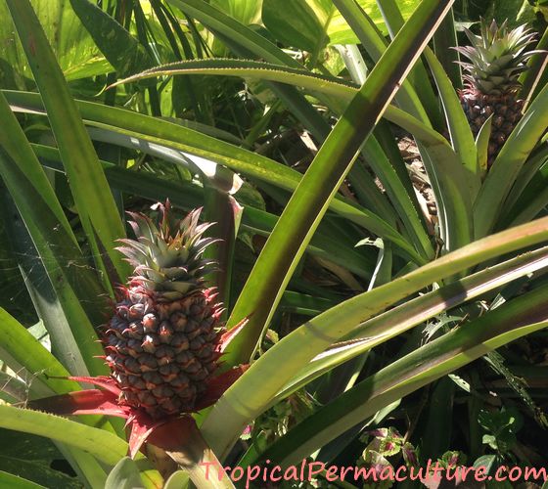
How far should the jaws open to grab the pineapple crown at (168, 252)? Don't use digits.
eighty-nine millimetres
I'm about to grab the red-tinged leaf tip at (81, 404). How wide is it? Don't use digits.
twenty-two millimetres
How much does the red-tinged leaf tip at (81, 404) measure along its longest side? Don't use digits.
ninety-two millimetres
Actual length of the pineapple at (164, 318), please. Don't use digits.
one hundred ninety-four millimetres
What's the minimum gripper opening that fits around the pineapple at (164, 318)? Don't use digits.
ninety-four millimetres
What's the z-distance of the green leaf at (219, 154) from the camera? Don't use digits.
one thousand one hundred forty-six millimetres
